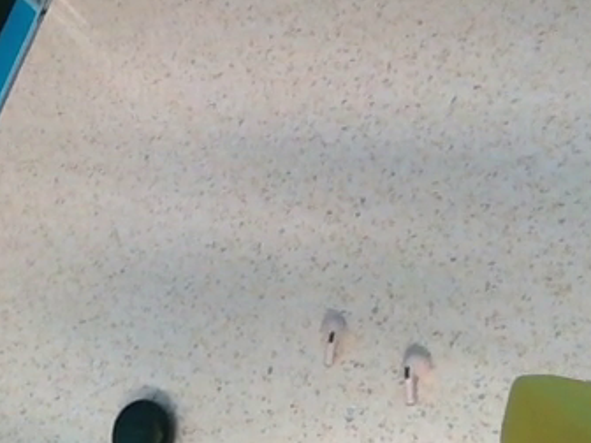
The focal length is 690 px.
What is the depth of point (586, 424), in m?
0.074
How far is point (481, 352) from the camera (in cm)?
43.0
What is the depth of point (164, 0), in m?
0.732
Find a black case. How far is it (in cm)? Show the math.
Position in the image: (143, 431)
Edges: (111, 434), (175, 434)
Span in pixels = 175 - 111 = 64 px
True span ≈ 4.7 cm
Depth = focal length × true span / span in pixels = 690 × 4.7 / 64 = 50.7 cm
